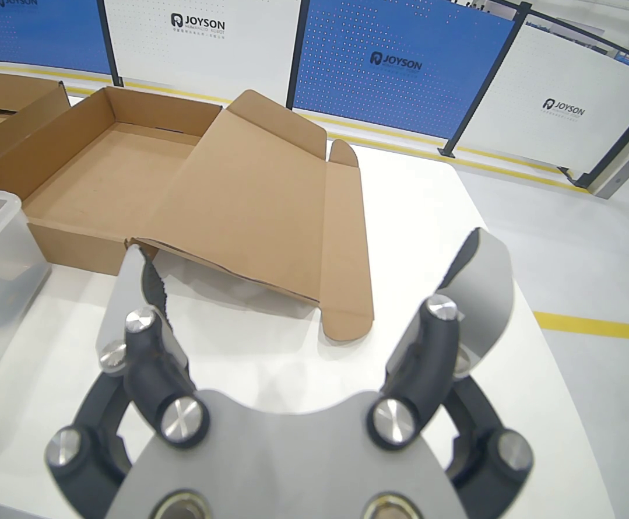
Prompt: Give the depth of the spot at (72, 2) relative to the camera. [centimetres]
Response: About 159.0 centimetres from the camera.

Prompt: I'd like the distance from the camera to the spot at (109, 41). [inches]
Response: I'd say 71.7 inches.

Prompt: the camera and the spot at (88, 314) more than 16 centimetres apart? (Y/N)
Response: Y

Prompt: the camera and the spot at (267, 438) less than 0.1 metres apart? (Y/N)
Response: Y

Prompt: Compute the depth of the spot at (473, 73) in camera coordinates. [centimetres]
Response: About 199.9 centimetres.

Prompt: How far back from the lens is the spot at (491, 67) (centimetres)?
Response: Roughly 196.3 centimetres.

